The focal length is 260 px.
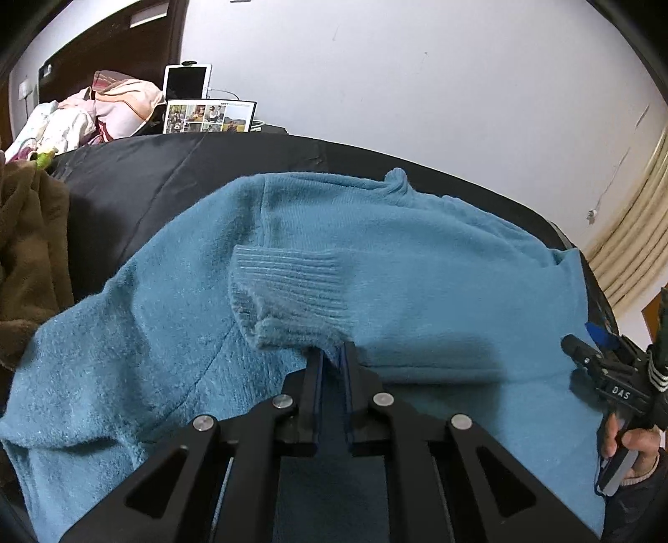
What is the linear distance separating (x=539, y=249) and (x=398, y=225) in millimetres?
227

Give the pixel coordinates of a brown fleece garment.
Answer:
(30,251)

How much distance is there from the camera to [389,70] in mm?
554

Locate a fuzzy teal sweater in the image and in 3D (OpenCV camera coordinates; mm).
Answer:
(418, 267), at (65, -15, 183)

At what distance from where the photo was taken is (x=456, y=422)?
0.06 m

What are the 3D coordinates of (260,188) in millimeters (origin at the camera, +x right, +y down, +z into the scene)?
(-52, -75, 180)

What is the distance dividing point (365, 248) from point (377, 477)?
0.479 feet

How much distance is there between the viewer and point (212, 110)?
521 mm

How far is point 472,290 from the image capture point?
0.18 metres

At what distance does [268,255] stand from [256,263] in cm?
1.0

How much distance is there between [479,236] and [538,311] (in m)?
0.10

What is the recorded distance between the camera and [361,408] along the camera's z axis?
74 millimetres

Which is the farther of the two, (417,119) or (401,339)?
(417,119)

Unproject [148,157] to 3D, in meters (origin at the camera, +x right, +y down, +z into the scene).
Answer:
(-0.217, -0.156, 0.224)

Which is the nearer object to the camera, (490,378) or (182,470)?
(182,470)

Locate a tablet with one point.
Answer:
(185, 81)

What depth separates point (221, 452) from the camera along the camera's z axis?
0.200 feet

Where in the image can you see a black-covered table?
(167, 176)

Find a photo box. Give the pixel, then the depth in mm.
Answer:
(209, 117), 532 mm

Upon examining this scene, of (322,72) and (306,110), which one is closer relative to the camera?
(322,72)

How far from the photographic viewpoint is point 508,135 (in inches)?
22.99

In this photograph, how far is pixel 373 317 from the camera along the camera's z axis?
148 millimetres

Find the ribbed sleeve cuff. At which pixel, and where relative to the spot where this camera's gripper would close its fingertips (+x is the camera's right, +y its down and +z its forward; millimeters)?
[292,293], offset (-21, -31, 13)
